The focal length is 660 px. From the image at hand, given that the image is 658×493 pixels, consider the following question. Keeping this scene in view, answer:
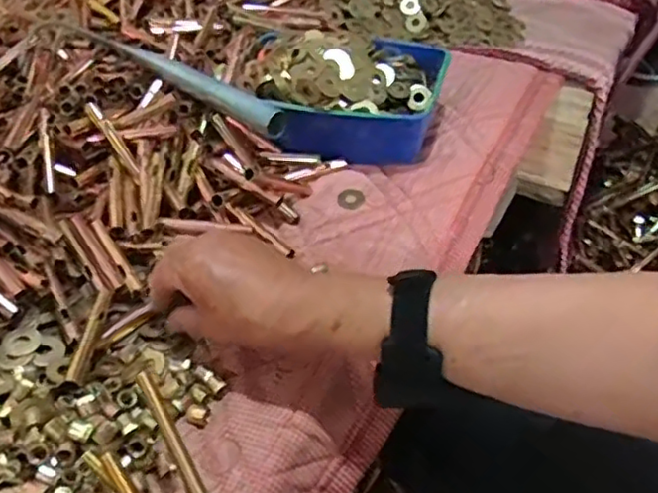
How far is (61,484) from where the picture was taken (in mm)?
376

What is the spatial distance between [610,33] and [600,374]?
672mm

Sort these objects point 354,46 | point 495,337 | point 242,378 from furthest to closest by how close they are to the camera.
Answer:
point 354,46 → point 242,378 → point 495,337

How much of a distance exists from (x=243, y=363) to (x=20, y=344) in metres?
0.152

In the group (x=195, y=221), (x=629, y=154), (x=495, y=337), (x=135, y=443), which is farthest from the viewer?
(x=629, y=154)

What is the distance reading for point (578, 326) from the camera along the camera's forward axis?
334 millimetres

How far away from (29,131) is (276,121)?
221 millimetres

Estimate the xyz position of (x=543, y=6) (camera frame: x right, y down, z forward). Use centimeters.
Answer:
(29.3, -32.9, 90.5)

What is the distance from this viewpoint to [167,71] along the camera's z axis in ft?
1.968

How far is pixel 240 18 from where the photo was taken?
2.674ft

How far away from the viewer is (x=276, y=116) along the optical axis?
544mm

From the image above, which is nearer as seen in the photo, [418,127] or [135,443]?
[135,443]

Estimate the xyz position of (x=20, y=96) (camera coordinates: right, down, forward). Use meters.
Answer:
(-0.278, -0.135, 0.597)

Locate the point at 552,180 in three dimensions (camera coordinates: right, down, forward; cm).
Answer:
(28.5, -8.4, 84.4)

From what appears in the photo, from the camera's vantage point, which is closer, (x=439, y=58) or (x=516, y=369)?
(x=516, y=369)

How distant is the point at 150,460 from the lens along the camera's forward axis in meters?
0.406

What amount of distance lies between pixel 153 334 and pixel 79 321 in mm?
52

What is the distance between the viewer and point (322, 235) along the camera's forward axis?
1.856ft

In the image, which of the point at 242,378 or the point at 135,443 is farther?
the point at 242,378

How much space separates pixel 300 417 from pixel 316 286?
9.4cm

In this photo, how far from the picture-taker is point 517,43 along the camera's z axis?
81.0 cm

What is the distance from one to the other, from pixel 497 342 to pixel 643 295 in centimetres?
7.6

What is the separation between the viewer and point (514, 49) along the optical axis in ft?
2.611
